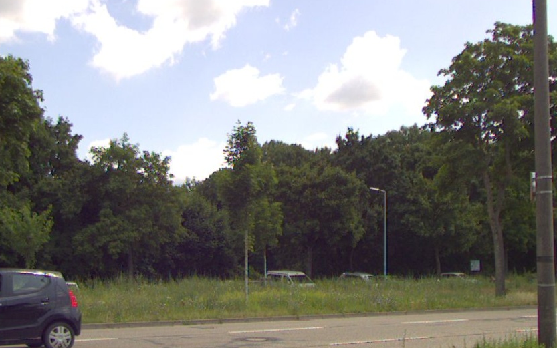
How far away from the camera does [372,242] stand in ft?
193

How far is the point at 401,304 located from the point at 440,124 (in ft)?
34.3

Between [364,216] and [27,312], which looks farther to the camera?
[364,216]

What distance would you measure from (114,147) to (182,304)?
70.9 ft

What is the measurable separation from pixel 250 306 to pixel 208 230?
27.7 m

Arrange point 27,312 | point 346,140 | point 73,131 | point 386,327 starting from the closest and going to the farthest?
point 27,312
point 386,327
point 73,131
point 346,140

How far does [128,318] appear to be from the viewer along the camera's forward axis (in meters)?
11.8

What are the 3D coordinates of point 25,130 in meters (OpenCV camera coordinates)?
(-7.28, -1.22, 18.47)

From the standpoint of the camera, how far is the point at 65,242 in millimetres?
39873

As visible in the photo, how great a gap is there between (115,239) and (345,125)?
95.0ft

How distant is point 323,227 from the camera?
4671 centimetres

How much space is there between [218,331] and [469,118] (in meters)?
21.4

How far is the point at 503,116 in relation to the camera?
30764mm

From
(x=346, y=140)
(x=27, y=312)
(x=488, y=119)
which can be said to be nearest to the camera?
(x=27, y=312)

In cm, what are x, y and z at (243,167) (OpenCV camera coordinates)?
(-119, -19, 2150)

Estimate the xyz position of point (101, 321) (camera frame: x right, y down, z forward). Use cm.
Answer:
(-318, 254, 1137)

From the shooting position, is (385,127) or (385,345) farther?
(385,127)

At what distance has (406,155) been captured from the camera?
6858 cm

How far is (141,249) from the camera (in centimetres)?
4656

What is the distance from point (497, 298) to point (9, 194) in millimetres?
26791

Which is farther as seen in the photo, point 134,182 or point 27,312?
point 134,182

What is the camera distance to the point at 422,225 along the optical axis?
56073mm

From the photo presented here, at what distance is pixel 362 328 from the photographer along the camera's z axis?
15.5m
